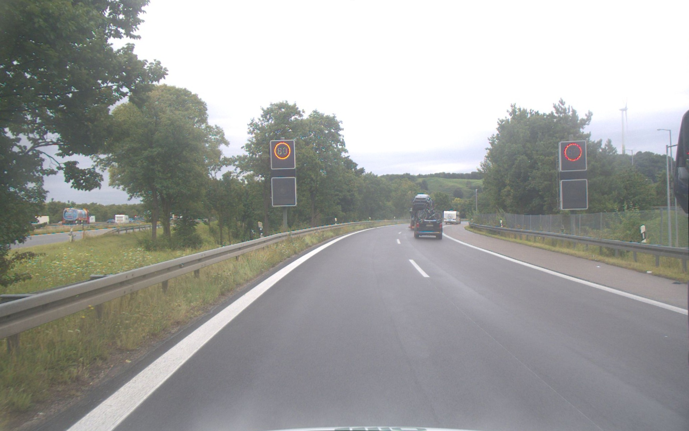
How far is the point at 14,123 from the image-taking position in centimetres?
1169

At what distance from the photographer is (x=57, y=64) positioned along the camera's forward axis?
8514 mm

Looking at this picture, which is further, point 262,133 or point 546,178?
point 546,178

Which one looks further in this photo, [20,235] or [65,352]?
[20,235]

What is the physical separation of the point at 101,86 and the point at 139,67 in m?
0.74

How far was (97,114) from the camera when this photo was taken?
10.1 metres

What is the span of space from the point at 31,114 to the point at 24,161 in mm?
1588

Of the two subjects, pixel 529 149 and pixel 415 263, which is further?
pixel 529 149

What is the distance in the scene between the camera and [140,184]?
34.4 m

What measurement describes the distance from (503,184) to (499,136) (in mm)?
5035

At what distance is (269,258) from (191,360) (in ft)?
34.5

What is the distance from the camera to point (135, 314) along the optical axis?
306 inches

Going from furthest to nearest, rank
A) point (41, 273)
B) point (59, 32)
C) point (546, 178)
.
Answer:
1. point (546, 178)
2. point (41, 273)
3. point (59, 32)

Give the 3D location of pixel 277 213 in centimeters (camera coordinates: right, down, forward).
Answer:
(-484, 10, 3866)

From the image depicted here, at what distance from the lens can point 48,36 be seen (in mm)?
8164

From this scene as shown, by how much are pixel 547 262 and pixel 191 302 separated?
1480 cm

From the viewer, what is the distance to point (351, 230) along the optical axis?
51591 millimetres

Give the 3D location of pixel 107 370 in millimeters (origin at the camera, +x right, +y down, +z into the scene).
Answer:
(-2365, 1466, 5637)

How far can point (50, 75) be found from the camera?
9709mm

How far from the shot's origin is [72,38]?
873cm

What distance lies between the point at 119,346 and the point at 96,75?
5143 mm

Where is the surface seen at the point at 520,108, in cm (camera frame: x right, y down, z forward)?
(1853, -1072, 6299)

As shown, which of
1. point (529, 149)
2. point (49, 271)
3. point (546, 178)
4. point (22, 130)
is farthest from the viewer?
point (529, 149)
